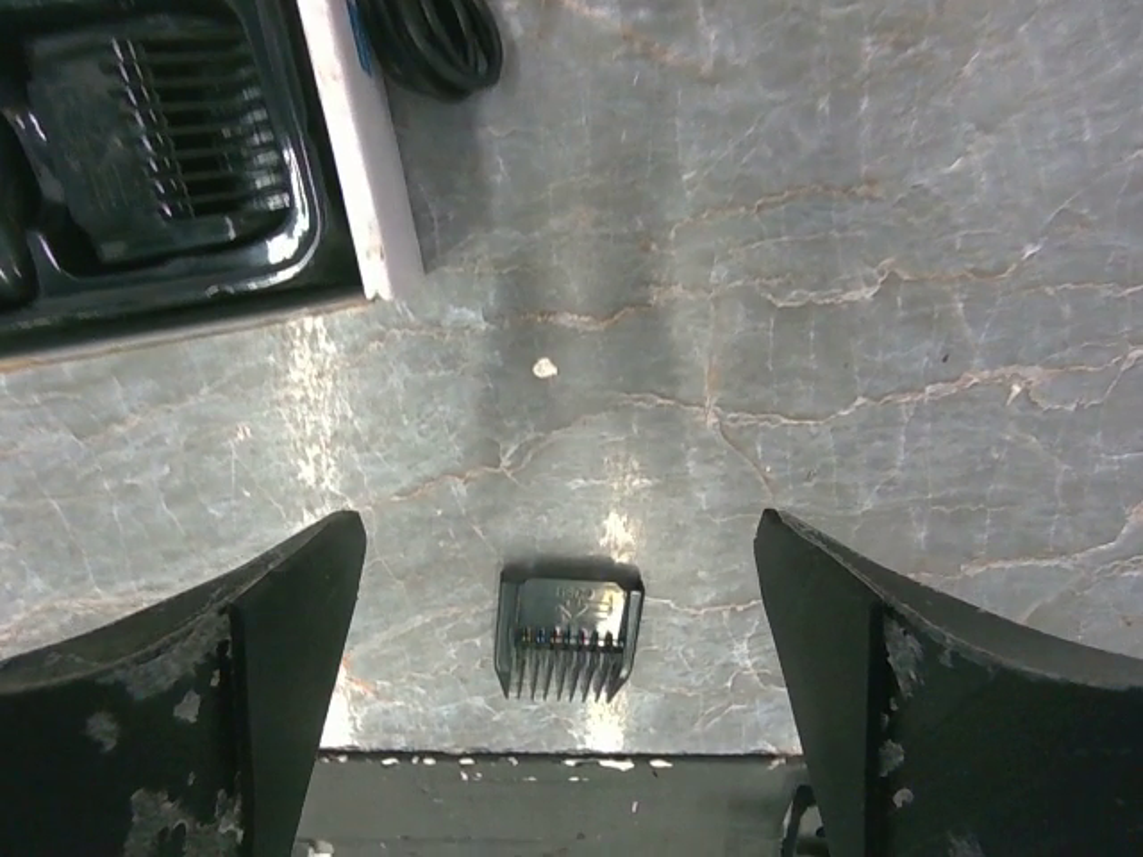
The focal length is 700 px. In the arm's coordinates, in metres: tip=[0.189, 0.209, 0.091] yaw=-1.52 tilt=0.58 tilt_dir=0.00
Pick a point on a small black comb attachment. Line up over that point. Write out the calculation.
Small black comb attachment: at (568, 615)
Where the gripper would land: (552, 425)
Gap right in the image ≈ 0.004 m
Gap up in the image ≈ -0.064 m
Image right, in the arm's axes = (cos(yaw), sin(yaw)) = (cos(-1.52), sin(-1.52)) = (0.051, -0.999)
Image up, in the arm's axes = (-sin(yaw), cos(yaw)) = (0.999, 0.051)
Move = gap right × image right + gap up × image up = 0.004 × (0.051, -0.999) + (-0.064) × (0.999, 0.051) = (-0.064, -0.007) m
Target = tip + move = (0.189, 0.209) + (-0.064, -0.007) = (0.125, 0.202) m
Distance to move = √((-0.064)² + (-0.007)²) = 0.064 m
Lined up to begin with (within 0.02 m)? 0.064 ≥ 0.02, so no
